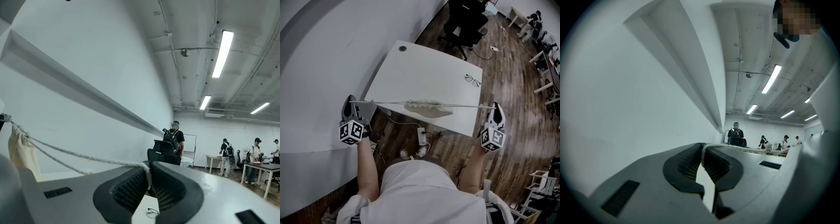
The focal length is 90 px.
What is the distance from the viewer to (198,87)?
290.7 cm

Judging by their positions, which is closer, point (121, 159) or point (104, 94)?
point (104, 94)

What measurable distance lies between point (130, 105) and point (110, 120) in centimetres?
33.6

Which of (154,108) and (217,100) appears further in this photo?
(217,100)

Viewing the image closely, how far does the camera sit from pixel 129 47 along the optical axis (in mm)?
1104

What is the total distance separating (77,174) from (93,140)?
1.329 ft

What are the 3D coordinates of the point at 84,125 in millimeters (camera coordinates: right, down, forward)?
(-560, 129, 822)

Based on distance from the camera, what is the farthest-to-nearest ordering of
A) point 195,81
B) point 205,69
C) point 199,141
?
point 199,141 > point 195,81 > point 205,69

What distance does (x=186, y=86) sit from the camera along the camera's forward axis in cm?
308.5

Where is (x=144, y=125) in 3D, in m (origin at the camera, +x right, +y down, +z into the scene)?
(0.085, 0.309, 1.999)

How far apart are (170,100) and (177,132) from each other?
97.88 inches

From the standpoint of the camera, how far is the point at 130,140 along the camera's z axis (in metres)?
1.566

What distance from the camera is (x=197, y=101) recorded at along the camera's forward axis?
386.4 cm

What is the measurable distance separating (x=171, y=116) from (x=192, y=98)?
4.484 ft

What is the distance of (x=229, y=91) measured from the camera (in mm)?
2544

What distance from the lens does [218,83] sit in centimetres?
240.1

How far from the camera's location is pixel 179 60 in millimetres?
2117

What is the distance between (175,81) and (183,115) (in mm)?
2799

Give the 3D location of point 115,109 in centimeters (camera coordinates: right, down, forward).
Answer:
(-33.3, -3.3, 120.1)

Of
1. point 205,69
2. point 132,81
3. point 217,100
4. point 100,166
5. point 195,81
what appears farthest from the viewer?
point 217,100

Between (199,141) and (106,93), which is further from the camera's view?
(199,141)

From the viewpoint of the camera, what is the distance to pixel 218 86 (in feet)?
8.356

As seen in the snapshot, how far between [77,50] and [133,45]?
0.890 meters
